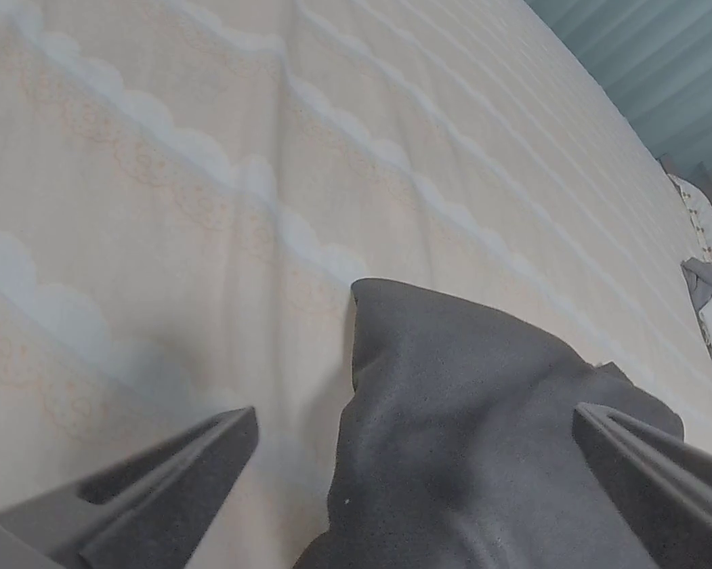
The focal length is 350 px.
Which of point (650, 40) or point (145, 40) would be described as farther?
point (650, 40)

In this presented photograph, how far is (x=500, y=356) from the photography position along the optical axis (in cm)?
13.9

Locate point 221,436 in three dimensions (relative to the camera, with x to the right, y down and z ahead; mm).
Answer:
(-34, 38, 84)

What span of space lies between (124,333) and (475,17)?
0.538 meters

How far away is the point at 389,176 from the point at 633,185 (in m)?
0.649

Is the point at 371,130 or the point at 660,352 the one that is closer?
the point at 371,130

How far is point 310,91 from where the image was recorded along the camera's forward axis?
173mm

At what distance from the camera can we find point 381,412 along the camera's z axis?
0.113 m

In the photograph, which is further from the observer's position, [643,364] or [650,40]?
[650,40]

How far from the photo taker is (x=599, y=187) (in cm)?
38.3

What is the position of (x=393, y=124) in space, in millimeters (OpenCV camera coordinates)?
(21, -97, 199)

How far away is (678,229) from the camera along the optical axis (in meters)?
0.707

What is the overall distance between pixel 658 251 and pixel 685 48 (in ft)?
4.107

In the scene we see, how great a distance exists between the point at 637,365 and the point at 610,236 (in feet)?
0.512

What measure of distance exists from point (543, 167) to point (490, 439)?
11.05 inches

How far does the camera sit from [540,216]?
0.258 m

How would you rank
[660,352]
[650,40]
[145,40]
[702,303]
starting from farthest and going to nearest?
[650,40] → [702,303] → [660,352] → [145,40]

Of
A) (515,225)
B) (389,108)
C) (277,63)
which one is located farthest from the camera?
(515,225)

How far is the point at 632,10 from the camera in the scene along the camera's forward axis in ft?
2.730

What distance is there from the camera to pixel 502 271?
0.669 feet

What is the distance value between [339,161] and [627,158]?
2.659 ft

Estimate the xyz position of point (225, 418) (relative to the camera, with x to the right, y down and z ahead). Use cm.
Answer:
(-3.5, 3.6, 9.1)

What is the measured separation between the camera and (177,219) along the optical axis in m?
0.118
